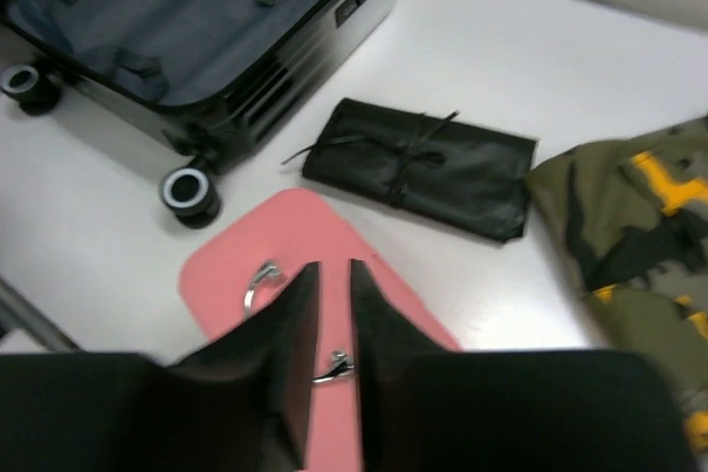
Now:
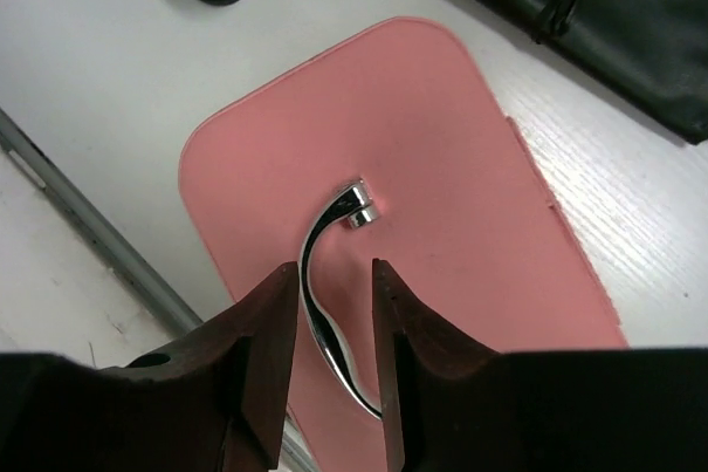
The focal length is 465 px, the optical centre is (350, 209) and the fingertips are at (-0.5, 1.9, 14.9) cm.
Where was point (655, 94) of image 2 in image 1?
[468, 219]
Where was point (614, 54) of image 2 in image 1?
[437, 203]
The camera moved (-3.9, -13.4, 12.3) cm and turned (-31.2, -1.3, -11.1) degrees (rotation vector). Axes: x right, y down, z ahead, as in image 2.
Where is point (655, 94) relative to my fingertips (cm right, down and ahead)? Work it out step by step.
Same point in image 1: (468, 219)
Lens distortion: small
With the camera's turn undone = (468, 219) rotated by (31.2, 1.3, 11.1) degrees = (519, -29)
Parallax in x = 519 - 655 = -136 px
Pixels from centre = 519 - 350 = 169 px
Depth = (focal length * move right - pixels from centre * move ahead) / parallax = (465 * (-3.9) - 169 * 12.3) / (-136) = (-1813.5 - 2078.7) / (-136) = -3892.2 / (-136) = 28.6 cm
Right of the camera: about 19.1 cm
Down from the camera: about -7.2 cm
From the fingertips = (right, down, depth) - fingertips = (19.1, -7.2, 28.6) - (-0.5, 1.9, 14.9) = (19.6, -9.1, 13.7) cm
Would the fingertips close on that exact spot? no
